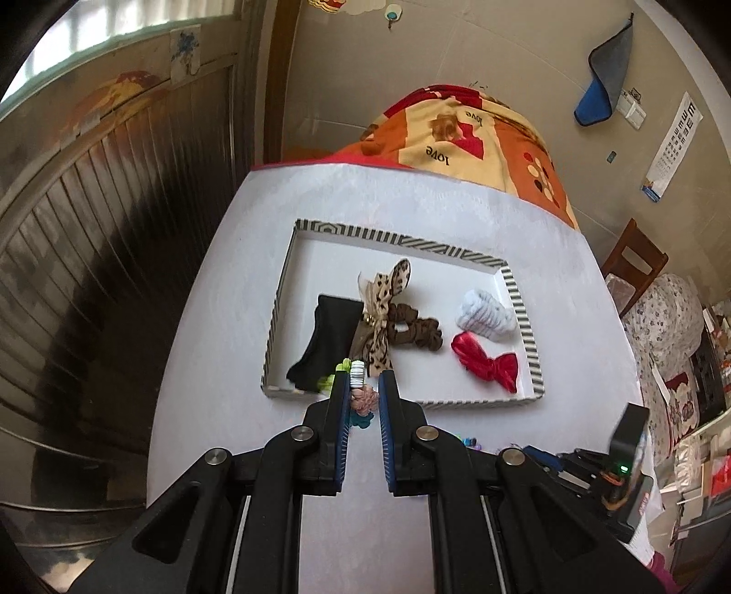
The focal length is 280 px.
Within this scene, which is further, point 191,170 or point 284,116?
point 284,116

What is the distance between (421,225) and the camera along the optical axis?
16.60 inches

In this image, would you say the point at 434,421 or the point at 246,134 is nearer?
the point at 434,421

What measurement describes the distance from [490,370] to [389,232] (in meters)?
0.222

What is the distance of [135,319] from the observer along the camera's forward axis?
0.990 feet

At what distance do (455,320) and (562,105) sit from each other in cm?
74.7

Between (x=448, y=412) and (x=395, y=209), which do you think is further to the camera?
(x=395, y=209)

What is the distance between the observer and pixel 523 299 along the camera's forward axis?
42.3cm

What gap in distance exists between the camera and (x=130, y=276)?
278 mm

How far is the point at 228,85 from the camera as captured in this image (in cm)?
36.0

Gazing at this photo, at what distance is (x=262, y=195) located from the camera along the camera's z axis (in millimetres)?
394

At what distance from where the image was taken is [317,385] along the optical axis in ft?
0.821

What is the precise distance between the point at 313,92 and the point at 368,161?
0.381m

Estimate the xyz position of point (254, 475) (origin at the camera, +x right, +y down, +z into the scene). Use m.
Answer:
(-0.031, 0.048, 0.064)

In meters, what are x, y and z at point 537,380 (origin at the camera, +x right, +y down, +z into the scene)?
(0.220, 0.095, 0.303)

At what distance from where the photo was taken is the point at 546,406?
12.67 inches

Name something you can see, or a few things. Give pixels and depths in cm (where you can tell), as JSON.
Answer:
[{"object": "wooden chair", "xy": [635, 261]}, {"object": "black band", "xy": [329, 338]}, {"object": "chevron-striped tray", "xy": [402, 240], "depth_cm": 38.2}, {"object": "patterned blanket", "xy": [457, 133], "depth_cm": 51.4}]

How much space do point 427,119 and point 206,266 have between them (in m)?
0.532
